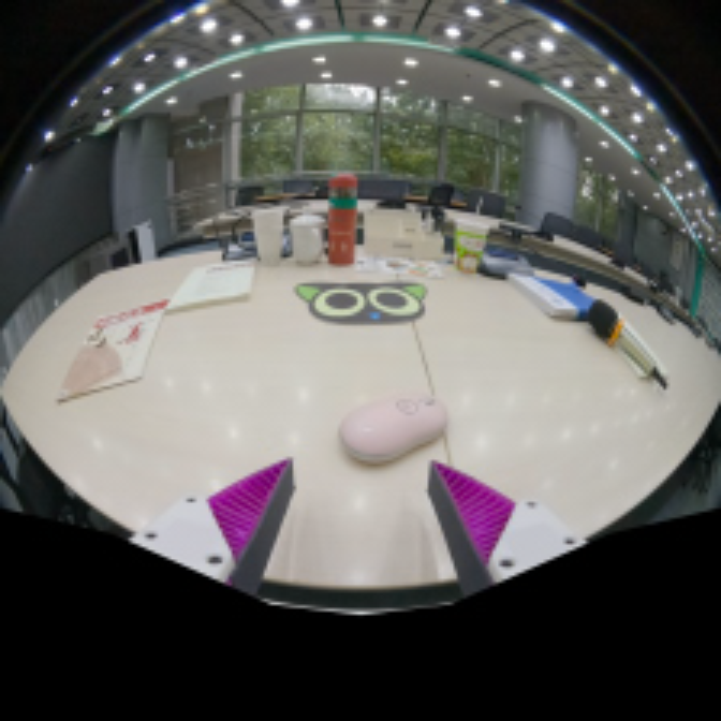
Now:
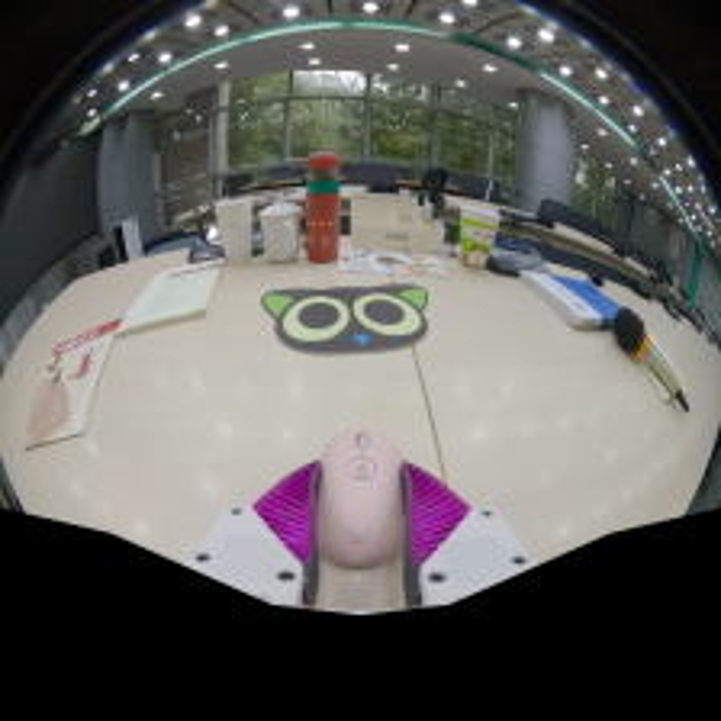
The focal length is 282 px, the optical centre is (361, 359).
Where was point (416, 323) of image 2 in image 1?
[416, 307]
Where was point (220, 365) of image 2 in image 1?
[267, 331]
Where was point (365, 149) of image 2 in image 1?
[374, 163]
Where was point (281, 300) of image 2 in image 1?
[311, 290]
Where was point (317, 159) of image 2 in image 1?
[338, 179]
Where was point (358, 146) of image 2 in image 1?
[368, 159]
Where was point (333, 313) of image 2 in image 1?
[352, 300]
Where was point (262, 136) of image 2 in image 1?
[273, 148]
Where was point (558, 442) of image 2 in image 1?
[525, 388]
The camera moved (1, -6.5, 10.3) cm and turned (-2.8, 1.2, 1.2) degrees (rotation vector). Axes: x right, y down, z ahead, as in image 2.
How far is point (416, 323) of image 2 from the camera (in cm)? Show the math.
Match in image 1: (416, 307)
Lens distortion: small
Corrected for the turn = (416, 307) rotated by (2.8, -1.2, -1.2) degrees = (409, 292)
Parallax in y = 292 − 323 = -31 px
Pixels from centre = 292 − 359 = -67 px
Depth = (focal length × move down − pixels from centre × move ahead) / parallax = (282 × (-6.5) − (-67) × 10.3) / (-31) = (-1833 − (-690.1)) / (-31) = -1142.9 / (-31) = 36.9 cm
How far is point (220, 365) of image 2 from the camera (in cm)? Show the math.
Match in image 1: (267, 331)
Lens distortion: too large to triangulate
Depth by eye ≈ 28.7 cm
